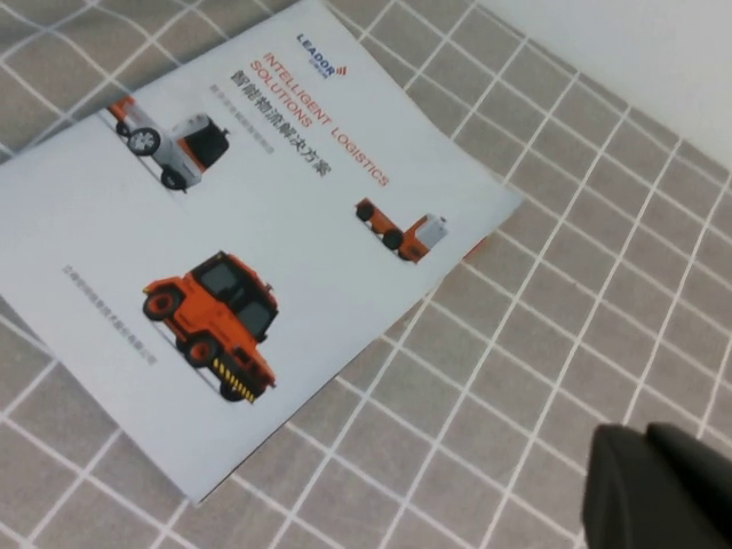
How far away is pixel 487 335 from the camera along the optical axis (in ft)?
1.452

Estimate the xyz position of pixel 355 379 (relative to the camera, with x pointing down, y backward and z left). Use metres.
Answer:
(0.052, -0.404, 0.005)

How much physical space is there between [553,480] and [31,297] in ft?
1.018

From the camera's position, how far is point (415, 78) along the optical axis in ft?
1.681

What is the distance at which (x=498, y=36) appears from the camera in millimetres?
554

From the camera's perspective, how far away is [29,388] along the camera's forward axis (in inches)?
13.86

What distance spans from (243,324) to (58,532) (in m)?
0.137

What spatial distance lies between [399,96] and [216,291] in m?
0.204

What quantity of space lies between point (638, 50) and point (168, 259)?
0.383 m

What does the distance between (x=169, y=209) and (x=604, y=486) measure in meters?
0.347

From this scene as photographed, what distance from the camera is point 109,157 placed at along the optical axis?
0.411m

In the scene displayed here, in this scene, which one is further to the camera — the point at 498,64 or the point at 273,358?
the point at 498,64

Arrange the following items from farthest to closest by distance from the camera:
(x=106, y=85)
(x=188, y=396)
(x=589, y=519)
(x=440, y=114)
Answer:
1. (x=440, y=114)
2. (x=106, y=85)
3. (x=188, y=396)
4. (x=589, y=519)

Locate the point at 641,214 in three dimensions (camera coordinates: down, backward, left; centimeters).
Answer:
(-5.7, -52.4, -20.8)

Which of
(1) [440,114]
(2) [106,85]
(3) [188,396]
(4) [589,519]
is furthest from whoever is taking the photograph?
(1) [440,114]

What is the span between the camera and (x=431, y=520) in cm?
38.3

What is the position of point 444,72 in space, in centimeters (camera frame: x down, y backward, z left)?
(-16.3, -52.3, -6.0)

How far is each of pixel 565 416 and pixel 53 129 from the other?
35.5cm

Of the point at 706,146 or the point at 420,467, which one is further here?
the point at 706,146

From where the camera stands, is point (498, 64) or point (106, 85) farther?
point (498, 64)

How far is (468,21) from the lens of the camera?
55.0 cm

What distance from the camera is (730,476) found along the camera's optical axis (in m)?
0.095

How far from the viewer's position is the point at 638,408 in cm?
45.2
